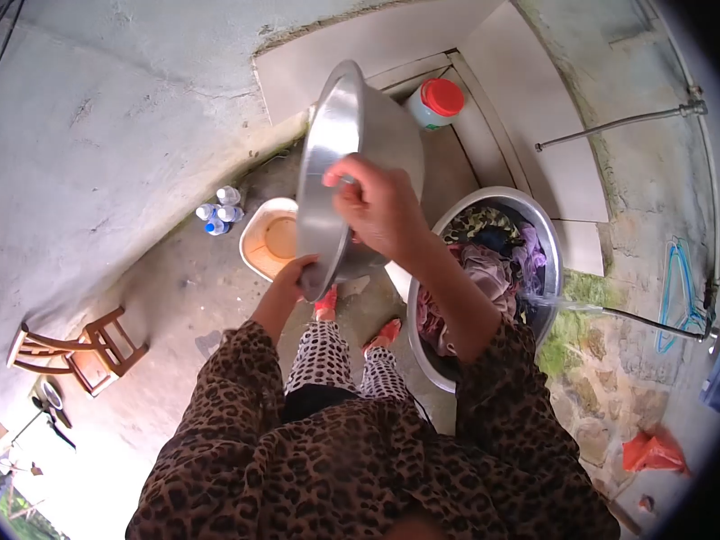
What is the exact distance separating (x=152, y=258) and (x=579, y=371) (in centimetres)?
233.7

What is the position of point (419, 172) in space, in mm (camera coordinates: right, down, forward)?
(84, -133, 360)

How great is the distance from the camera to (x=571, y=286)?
3.374ft

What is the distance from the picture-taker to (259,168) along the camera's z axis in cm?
112.7

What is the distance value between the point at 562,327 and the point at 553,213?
2.151ft

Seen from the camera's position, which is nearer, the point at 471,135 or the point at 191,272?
the point at 471,135

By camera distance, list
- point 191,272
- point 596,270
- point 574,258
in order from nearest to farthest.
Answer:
1. point 596,270
2. point 574,258
3. point 191,272

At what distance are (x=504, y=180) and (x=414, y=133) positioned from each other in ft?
2.636

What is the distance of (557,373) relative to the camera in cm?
132.1

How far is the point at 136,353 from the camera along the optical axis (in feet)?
3.347

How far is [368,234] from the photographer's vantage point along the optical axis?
261 millimetres

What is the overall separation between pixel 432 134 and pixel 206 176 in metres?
0.846

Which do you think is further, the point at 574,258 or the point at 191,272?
the point at 191,272

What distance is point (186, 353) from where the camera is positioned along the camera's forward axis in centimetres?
114.9

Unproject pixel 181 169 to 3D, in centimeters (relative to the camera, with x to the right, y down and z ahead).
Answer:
(-50.3, -28.1, 62.7)

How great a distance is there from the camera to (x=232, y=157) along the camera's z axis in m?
0.806

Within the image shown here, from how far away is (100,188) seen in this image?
0.373 metres

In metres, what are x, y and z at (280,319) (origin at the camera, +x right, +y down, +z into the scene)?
(-0.140, 0.090, 0.474)

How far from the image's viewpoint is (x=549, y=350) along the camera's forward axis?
135.8 centimetres

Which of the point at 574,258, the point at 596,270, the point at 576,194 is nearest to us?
the point at 576,194

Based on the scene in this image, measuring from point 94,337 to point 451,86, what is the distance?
177.6 centimetres

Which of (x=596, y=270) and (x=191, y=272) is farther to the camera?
(x=191, y=272)

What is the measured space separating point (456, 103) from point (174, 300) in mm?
1449
